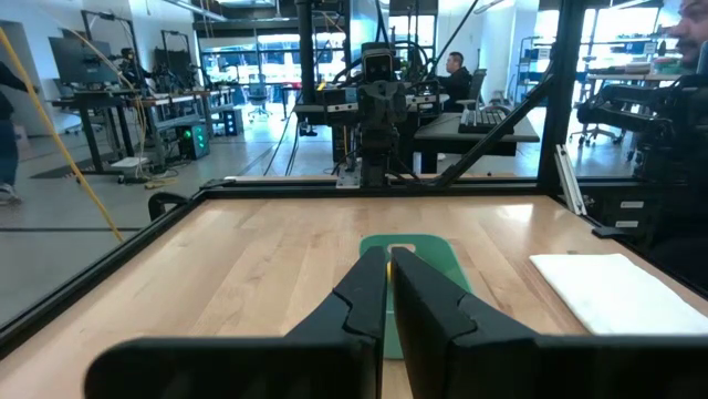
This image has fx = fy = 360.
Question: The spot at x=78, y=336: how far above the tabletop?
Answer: It's 0.0 cm up.

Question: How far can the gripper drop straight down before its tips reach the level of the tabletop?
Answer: I'd estimate 18.6 cm.

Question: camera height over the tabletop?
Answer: The camera is at 24.2 cm.

